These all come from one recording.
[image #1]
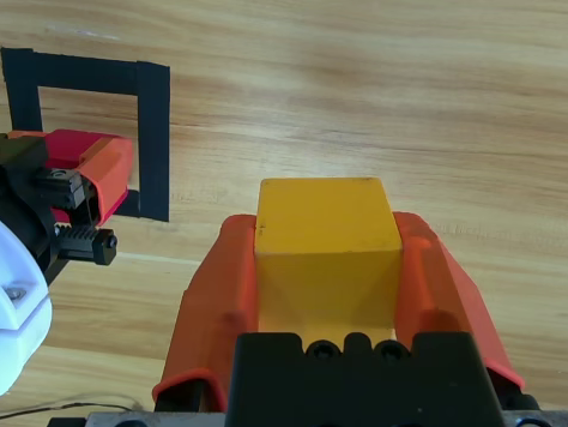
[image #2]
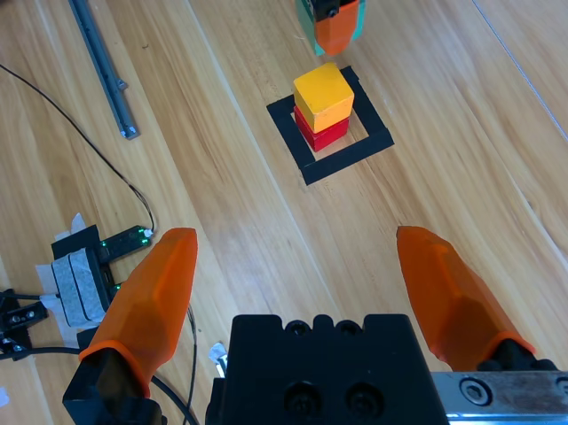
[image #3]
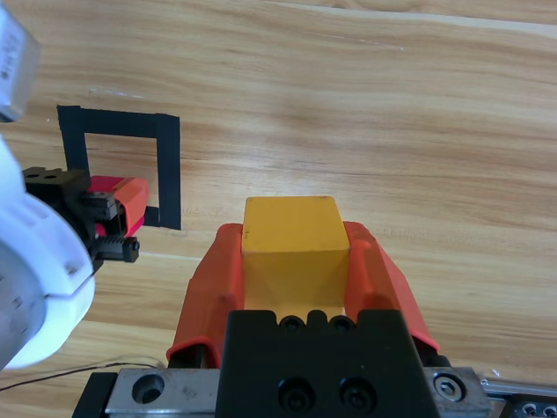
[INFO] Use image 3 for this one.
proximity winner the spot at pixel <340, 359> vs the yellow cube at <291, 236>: the spot at pixel <340, 359>
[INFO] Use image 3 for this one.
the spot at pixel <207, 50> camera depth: 262mm
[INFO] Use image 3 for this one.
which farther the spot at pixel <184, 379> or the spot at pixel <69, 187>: the spot at pixel <69, 187>
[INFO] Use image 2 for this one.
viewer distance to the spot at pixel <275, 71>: 390mm
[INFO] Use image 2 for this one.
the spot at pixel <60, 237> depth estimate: 383mm
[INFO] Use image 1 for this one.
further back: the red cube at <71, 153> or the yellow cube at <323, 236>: the red cube
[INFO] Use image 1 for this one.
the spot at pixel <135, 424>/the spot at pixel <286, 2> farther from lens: the spot at pixel <286, 2>
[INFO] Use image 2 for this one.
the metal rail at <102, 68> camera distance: 395mm
